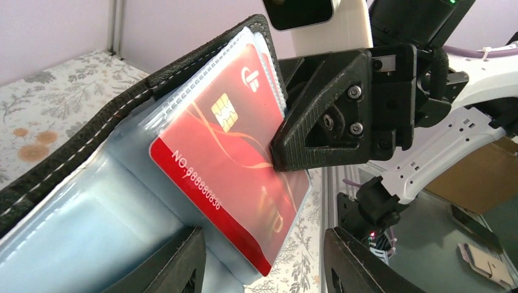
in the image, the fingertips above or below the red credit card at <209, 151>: Below.
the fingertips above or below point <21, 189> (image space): Below.
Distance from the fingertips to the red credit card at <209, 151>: 4 centimeters.
